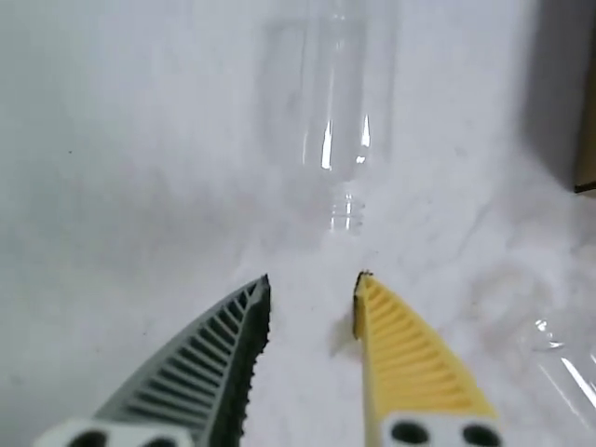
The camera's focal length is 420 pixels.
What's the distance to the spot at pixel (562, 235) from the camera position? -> Approx. 20.1 centimeters
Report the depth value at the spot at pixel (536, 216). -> Approx. 20.2 centimeters
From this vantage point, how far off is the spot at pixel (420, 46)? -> Approx. 21.3 centimeters
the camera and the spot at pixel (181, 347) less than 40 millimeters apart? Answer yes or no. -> No
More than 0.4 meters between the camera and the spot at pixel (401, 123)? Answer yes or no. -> No
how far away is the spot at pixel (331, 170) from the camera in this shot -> Approx. 19.9 centimeters
